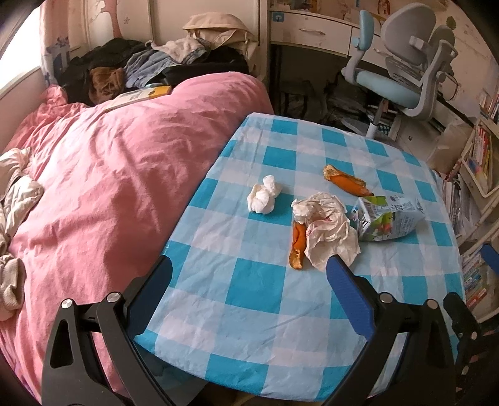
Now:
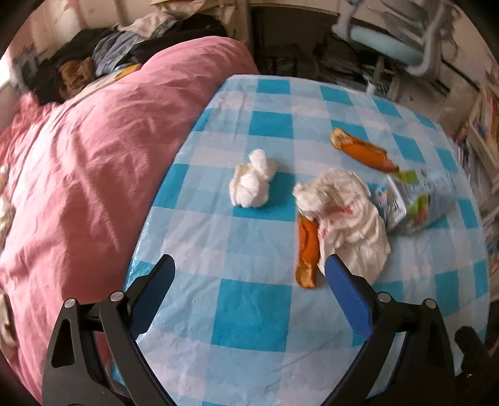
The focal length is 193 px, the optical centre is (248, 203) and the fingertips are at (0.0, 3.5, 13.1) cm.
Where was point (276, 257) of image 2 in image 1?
[277, 247]
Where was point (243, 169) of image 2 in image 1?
[257, 187]
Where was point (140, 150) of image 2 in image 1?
[180, 163]
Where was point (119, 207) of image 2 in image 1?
[162, 202]
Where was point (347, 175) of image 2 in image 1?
[330, 196]
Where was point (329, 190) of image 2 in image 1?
[315, 204]
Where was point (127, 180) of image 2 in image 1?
[170, 183]
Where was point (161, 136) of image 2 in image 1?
[196, 156]
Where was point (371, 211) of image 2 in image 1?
[344, 221]
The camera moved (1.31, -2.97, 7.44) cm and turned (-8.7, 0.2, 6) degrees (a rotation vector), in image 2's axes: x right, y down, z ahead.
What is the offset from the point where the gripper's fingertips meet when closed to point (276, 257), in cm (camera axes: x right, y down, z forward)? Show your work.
Match in image 1: (277, 247)
Lens distortion: small
With the camera's turn undone = (277, 247) rotated by (8.7, -0.2, -6) degrees = (279, 214)
Disparity in y = 214 - 257 = -43 px
Pixels from centre = 214 - 203 = 11 px
Depth = (focal length × move down - pixels from centre × move ahead) / disparity = (193 × (-2.97) - 11 × 7.44) / (-43) = (-573.21 - 81.84) / (-43) = -655.05 / (-43) = 15.2 cm
Right of the camera ≈ 2.3 cm
Down from the camera ≈ 4.4 cm
From the fingertips = (right, down, depth) - fingertips = (2.3, 4.4, 15.2) - (0.0, 3.5, 13.1) = (2.3, 0.9, 2.1) cm
Between the fingers? no
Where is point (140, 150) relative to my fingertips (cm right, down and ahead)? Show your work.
Match in image 1: (180, 163)
Lens distortion: too large to triangulate
Estimated depth ≈ 19.2 cm
Right of the camera ≈ -12.5 cm
Down from the camera ≈ -6.1 cm
From the fingertips = (right, down, depth) - fingertips = (-12.5, -6.1, 19.2) - (0.0, 3.5, 13.1) = (-12.5, -9.6, 6.1) cm
Between the fingers? no
